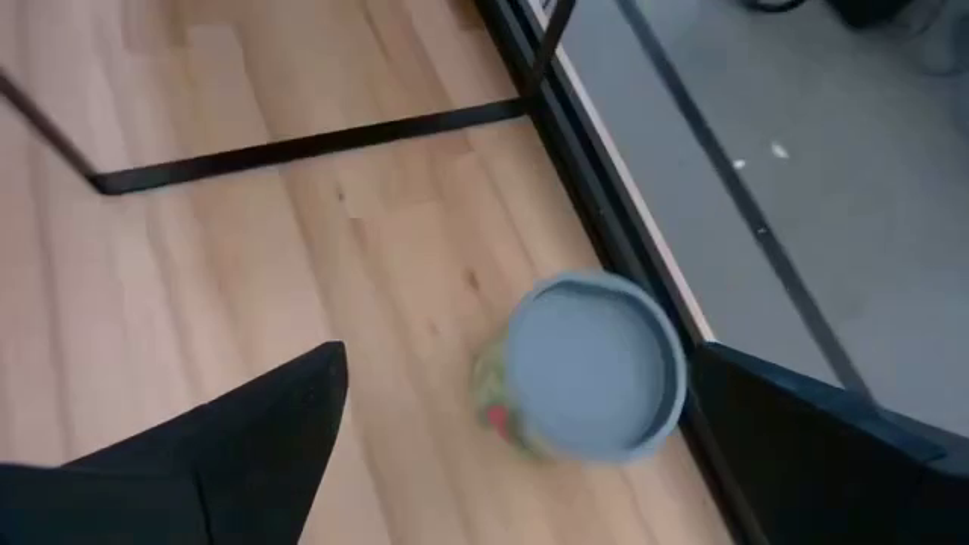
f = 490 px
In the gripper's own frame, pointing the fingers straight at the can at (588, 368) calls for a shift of 3cm right and 4cm down.
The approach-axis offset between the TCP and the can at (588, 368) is 6cm.
